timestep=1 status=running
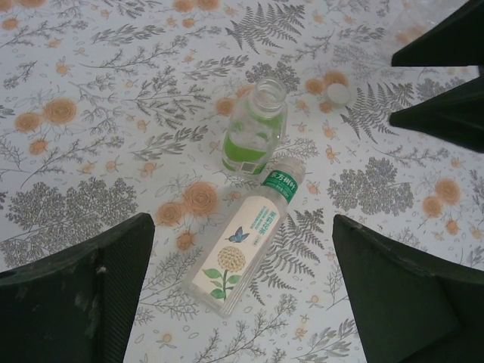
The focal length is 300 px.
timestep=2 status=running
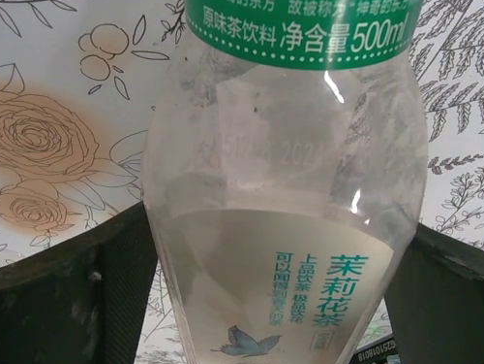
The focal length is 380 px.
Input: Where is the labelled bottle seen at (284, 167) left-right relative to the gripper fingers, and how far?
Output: Probably 0.3 cm to the right.
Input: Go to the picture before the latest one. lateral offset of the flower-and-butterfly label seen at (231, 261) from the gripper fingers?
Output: Maybe 1.0 cm to the left.
